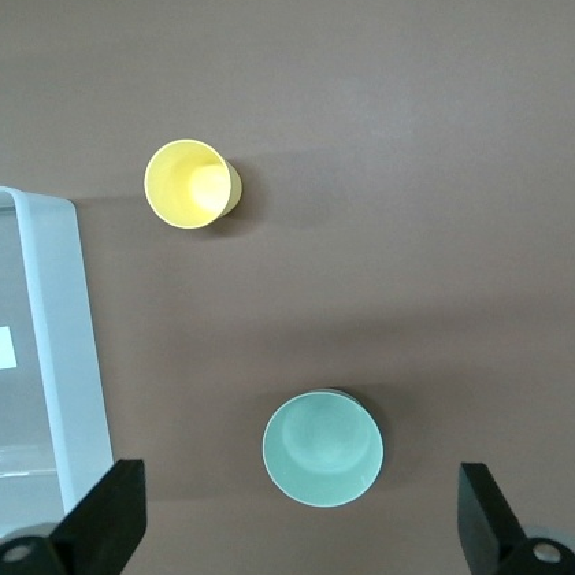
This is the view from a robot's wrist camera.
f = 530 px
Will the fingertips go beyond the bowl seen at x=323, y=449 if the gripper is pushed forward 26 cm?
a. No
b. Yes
a
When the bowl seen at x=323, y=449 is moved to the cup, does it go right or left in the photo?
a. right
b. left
b
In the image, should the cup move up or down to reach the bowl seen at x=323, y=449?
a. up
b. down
b
